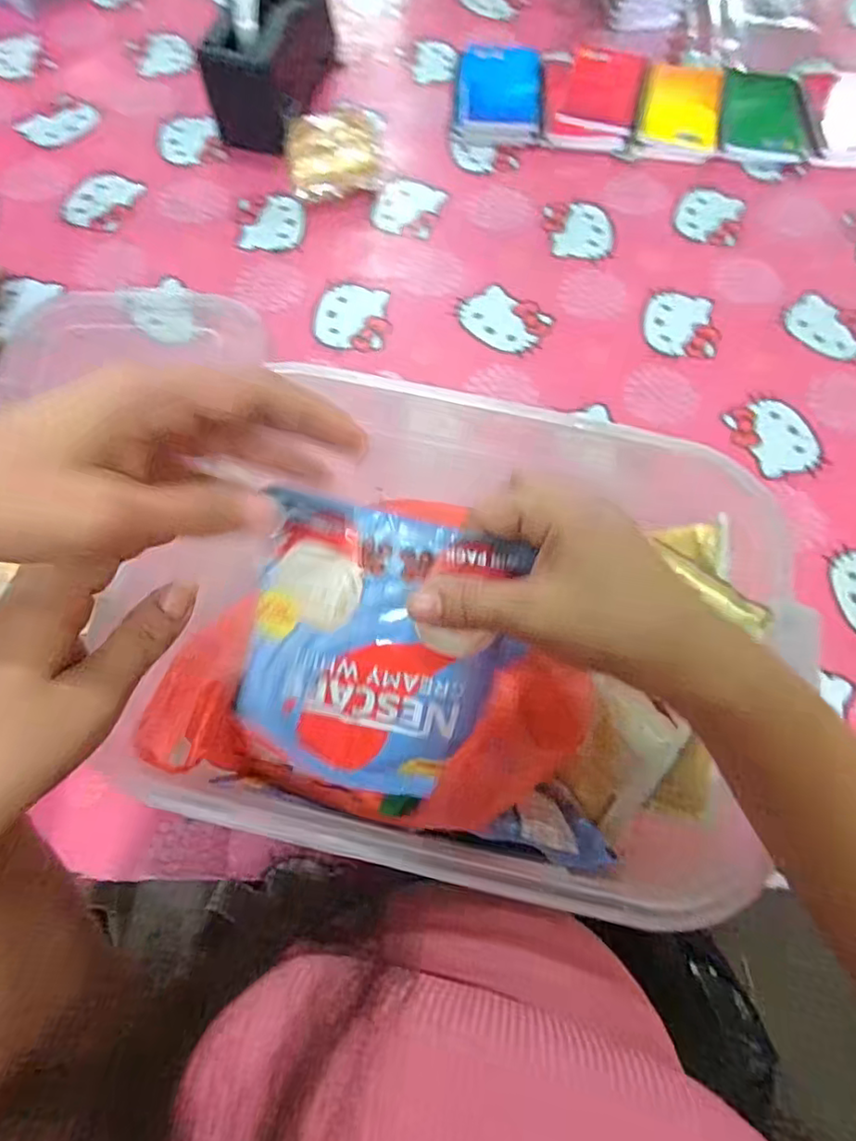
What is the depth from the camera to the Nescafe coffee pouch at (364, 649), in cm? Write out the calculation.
Edges: (259, 590), (528, 655)
Real size across the line of sight ≈ 12.4 cm
Size in the image = √((528 − 259)² + (655 − 590)²) = 277 px
Focal length ≈ 600 px
Depth = focal length × real size ÷ size in the image = 600 × 12.4 ÷ 277 = 26.9 cm
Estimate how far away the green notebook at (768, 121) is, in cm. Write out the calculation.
Edges: (718, 142), (816, 142)
Real size across the line of sight ≈ 11.0 cm
Size in the image = 816 − 718 = 98 px
Depth = focal length × real size ÷ size in the image = 600 × 11.0 ÷ 98 = 67.3 cm
